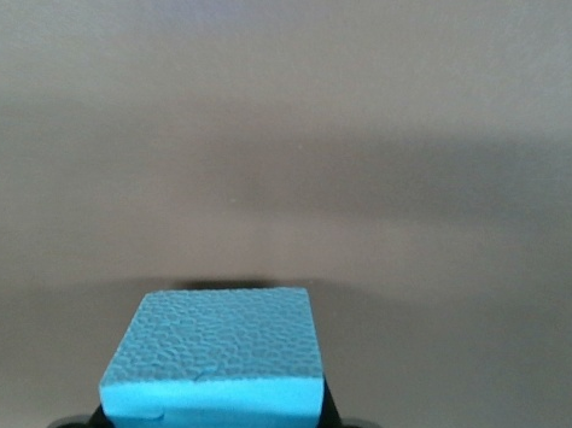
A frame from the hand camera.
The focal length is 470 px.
point (270, 394) depth value: 0.12 m
point (163, 324) distance from viewpoint: 0.14 m
depth reading for point (286, 340): 0.13 m
point (389, 193) distance from lens: 0.18 m
